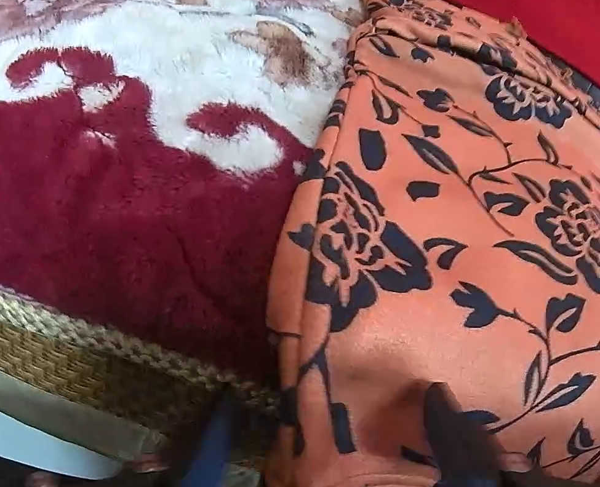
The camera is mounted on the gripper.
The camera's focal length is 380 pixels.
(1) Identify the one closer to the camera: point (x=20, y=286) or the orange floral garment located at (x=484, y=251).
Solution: Point (x=20, y=286).
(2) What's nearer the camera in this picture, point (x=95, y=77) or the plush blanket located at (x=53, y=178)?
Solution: The plush blanket located at (x=53, y=178).
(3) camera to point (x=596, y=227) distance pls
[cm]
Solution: About 15.9cm.
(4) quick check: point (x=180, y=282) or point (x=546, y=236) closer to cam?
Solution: Point (x=180, y=282).
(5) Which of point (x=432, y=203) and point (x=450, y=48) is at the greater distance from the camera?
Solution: Point (x=450, y=48).
